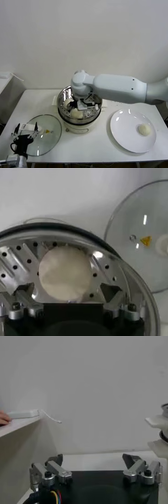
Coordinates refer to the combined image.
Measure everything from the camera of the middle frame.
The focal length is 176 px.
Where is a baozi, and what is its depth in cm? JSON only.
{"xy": [66, 272], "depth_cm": 22.8}
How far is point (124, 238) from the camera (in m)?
0.431
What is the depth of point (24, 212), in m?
0.387
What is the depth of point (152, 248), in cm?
44.3
